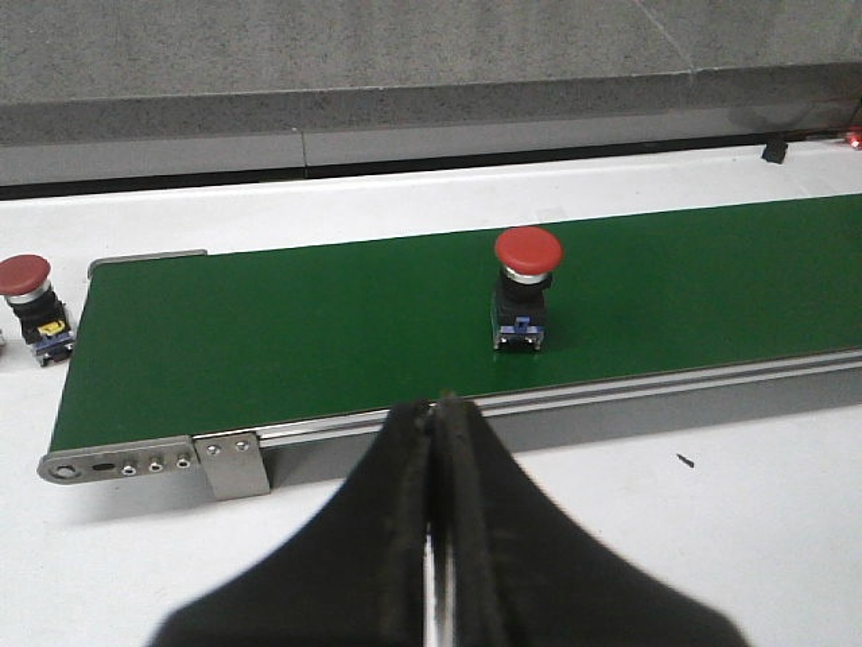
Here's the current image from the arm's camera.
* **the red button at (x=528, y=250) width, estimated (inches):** 1.5
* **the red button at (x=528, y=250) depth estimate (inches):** 14.9
